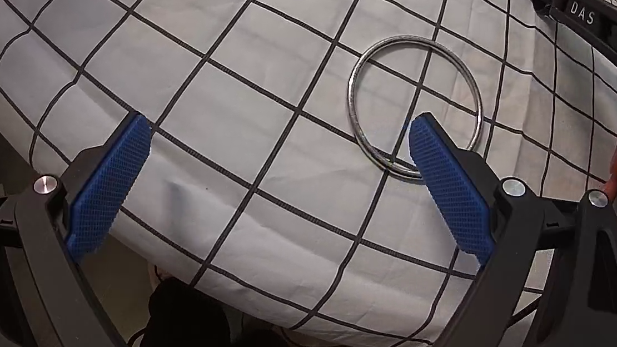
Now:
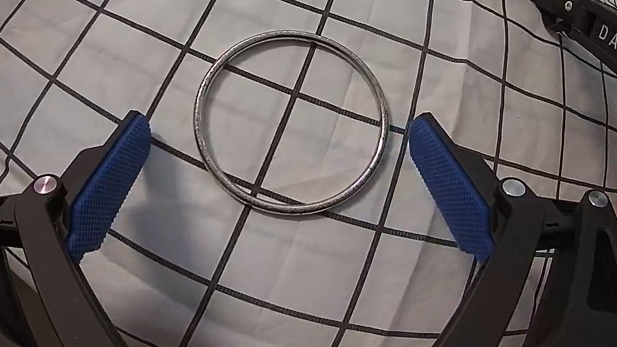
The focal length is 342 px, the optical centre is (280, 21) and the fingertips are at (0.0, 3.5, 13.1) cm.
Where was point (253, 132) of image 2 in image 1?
[391, 113]
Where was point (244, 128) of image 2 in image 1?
[384, 110]
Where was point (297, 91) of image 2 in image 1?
[421, 84]
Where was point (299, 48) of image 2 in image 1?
[420, 51]
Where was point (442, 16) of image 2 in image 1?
[514, 38]
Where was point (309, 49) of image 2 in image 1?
[428, 53]
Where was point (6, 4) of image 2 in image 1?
out of view
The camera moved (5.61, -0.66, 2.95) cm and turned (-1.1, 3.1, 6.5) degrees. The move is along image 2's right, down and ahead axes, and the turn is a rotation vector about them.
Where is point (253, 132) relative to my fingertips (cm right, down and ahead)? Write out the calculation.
Same point in image 1: (391, 113)
Lens distortion: too large to triangulate
Estimated depth ≈ 11.8 cm
Right of the camera ≈ -1.0 cm
Down from the camera ≈ 4.0 cm
From the fingertips = (right, down, depth) − fingertips = (-1.0, 4.0, 11.8) − (0.0, 3.5, 13.1) = (-1.0, 0.5, -1.3) cm
Is that point where the fingertips would close? yes
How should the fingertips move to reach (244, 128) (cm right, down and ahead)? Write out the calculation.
Same point in image 1: (384, 110)
Lens distortion: small
With the camera's turn undone = (384, 110) rotated by (1.1, -3.1, -6.5) degrees = (373, 91)
Disparity in x = 373 − 244 = 129 px
Pixels from centre = 373 − 280 = 93 px
Depth = (focal length × move right − pixels from centre × move ahead) ÷ disparity = (342 × 5.61 − 93 × 2.95) ÷ 129 = (1918.62 − 274.35) ÷ 129 = 1644.27 ÷ 129 = 12.7 cm
Right of the camera ≈ -1.4 cm
Down from the camera ≈ 4.2 cm
From the fingertips = (right, down, depth) − fingertips = (-1.4, 4.2, 12.7) − (0.0, 3.5, 13.1) = (-1.4, 0.7, -0.4) cm
Is that point where the fingertips would close? yes
